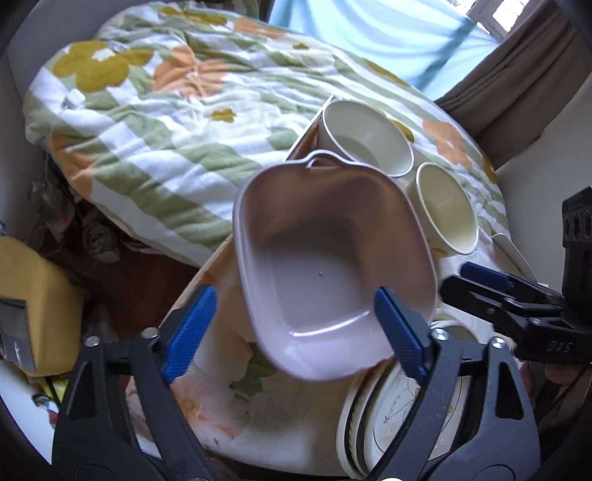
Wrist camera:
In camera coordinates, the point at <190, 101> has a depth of 51.5 centimetres.
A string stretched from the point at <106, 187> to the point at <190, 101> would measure 32.6 centimetres.
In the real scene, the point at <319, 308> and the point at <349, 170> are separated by 12.2 centimetres, point to point.
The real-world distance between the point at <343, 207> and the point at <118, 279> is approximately 100.4 centimetres.
